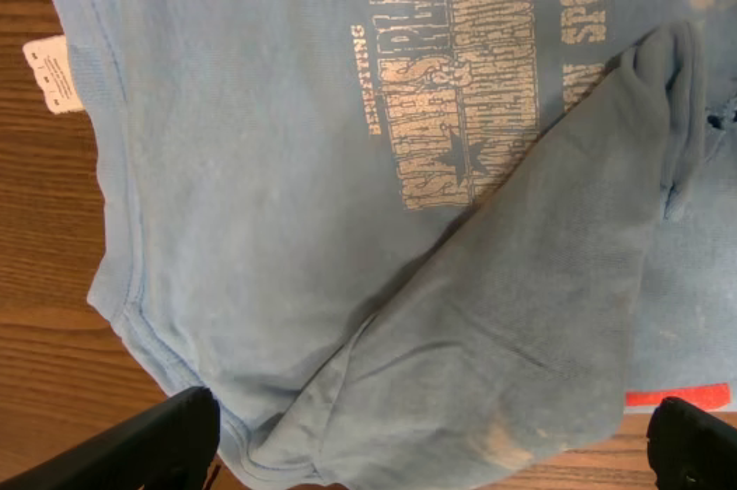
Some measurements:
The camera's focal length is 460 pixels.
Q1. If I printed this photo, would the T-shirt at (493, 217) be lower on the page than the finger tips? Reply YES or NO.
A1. NO

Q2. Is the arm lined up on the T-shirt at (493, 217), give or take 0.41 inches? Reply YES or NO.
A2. NO

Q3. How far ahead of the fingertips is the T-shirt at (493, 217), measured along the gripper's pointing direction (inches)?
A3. 2.8

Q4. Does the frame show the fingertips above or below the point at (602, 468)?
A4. above

